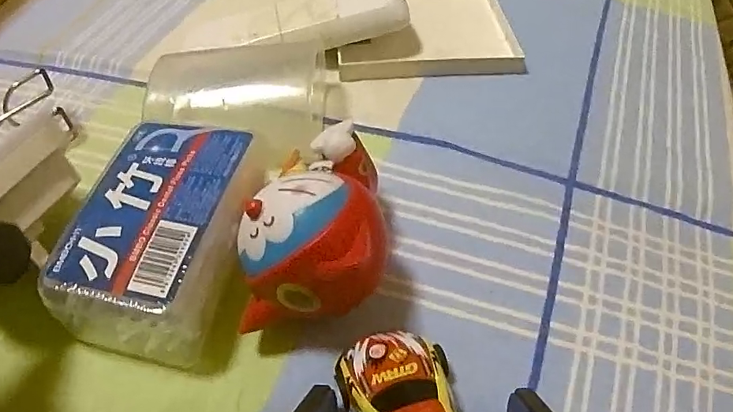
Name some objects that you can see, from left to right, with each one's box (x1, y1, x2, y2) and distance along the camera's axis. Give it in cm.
1. blue packaged soap bar: [39, 122, 264, 367], 16.2 cm
2. clear plastic cup: [143, 42, 327, 163], 23.5 cm
3. red cat figurine: [237, 124, 388, 333], 15.7 cm

